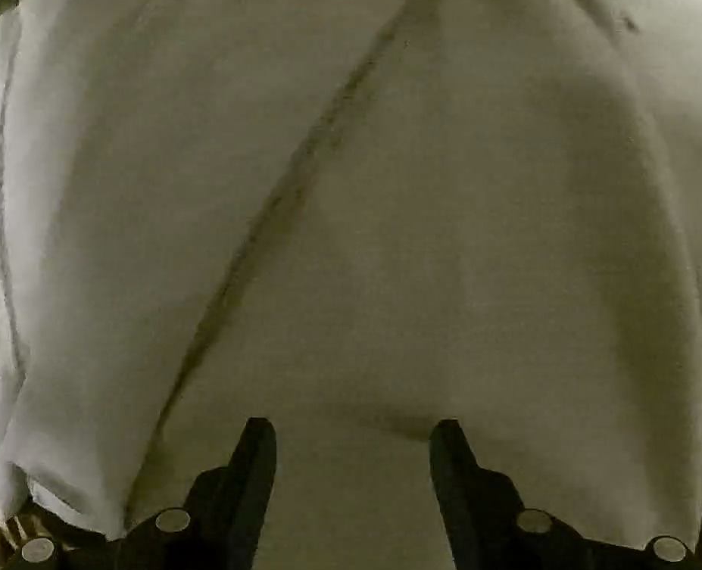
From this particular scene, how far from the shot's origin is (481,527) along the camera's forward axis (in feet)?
0.245

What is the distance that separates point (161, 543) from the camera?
6.5cm

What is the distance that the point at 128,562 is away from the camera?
0.059 metres

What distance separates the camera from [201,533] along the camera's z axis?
70 millimetres

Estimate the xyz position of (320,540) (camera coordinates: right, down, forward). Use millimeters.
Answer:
(-9, 77, 125)

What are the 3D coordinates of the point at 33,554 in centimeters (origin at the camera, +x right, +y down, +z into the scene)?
(-5.7, 4.7, 5.8)

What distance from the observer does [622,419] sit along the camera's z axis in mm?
98

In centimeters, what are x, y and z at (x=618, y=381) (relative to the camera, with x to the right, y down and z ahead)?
(6.5, 2.3, 9.8)

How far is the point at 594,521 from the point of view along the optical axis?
9.9 centimetres

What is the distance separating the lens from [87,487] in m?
0.140

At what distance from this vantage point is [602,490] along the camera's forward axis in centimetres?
9.9

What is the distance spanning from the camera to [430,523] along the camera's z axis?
0.116 metres

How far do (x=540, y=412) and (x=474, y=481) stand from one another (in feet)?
0.100
